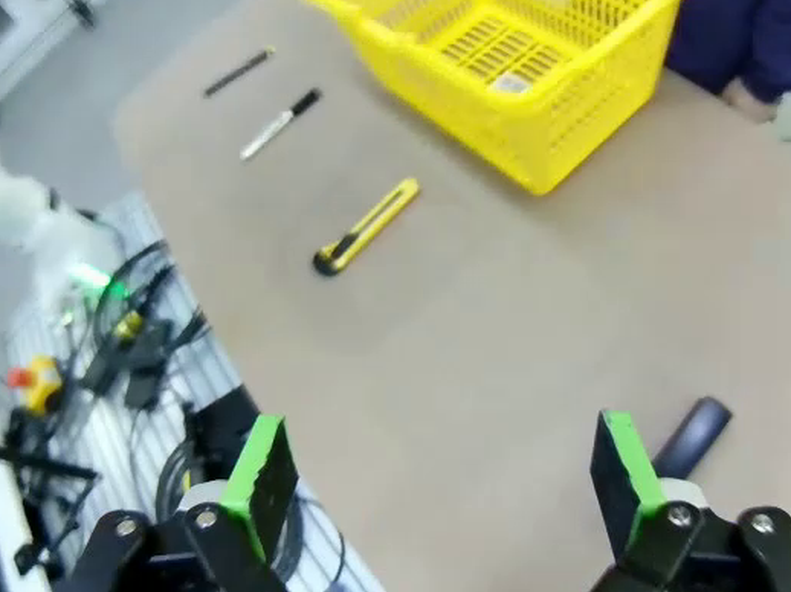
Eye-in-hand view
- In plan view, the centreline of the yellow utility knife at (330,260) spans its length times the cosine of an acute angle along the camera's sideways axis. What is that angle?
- Roughly 37°
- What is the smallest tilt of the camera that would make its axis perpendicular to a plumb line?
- Roughly 60°
